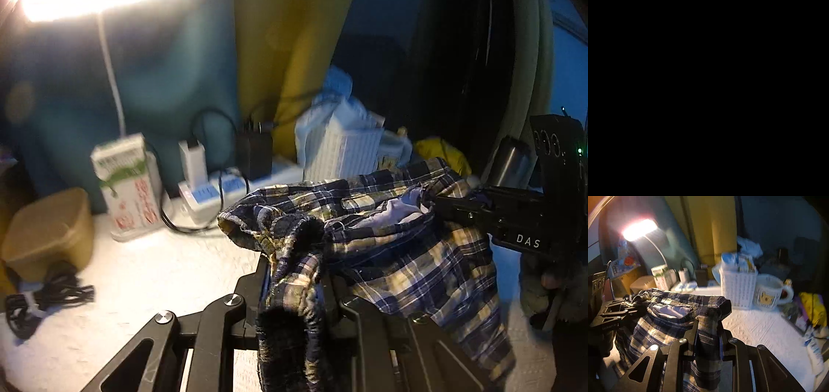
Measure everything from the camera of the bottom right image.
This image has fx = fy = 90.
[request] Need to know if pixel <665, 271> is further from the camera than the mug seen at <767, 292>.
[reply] yep
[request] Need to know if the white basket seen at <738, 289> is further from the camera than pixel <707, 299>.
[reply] yep
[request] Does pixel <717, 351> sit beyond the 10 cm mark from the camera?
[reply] nope
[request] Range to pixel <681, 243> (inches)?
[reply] 10.2
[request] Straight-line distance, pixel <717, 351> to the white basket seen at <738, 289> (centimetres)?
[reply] 18.8
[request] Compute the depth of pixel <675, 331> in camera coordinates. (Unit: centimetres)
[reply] 11.9
